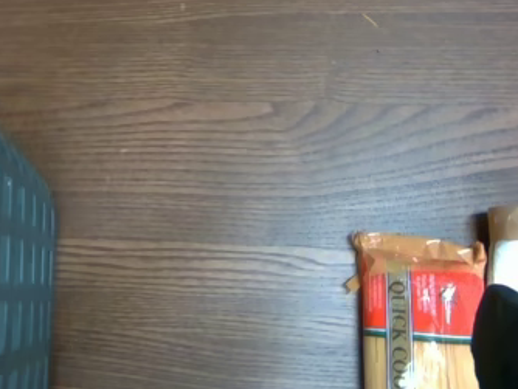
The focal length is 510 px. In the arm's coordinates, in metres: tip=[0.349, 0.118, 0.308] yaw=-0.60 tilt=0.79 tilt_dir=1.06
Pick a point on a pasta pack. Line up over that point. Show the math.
Pasta pack: pixel (419, 271)
Spot straight below the gripper: (230, 310)
Offset right in the image ≈ 0.136 m
Offset up in the image ≈ 0.028 m
Image right, in the arm's axes = (cos(yaw), sin(yaw)) = (cos(-0.60), sin(-0.60)) = (0.825, -0.565)
Image up, in the arm's axes = (-sin(yaw), cos(yaw)) = (0.565, 0.825)
Move = offset right × image right + offset up × image up = 0.136 × (0.825, -0.565) + 0.028 × (0.565, 0.825) = (0.128, -0.054) m
Target = tip + move = (0.349, 0.118) + (0.128, -0.054) = (0.477, 0.064) m
Distance to move = √(0.128² + (-0.054)²) = 0.139 m
Lined up before moving (within 0.02 m)? 0.139 ≥ 0.02, so no
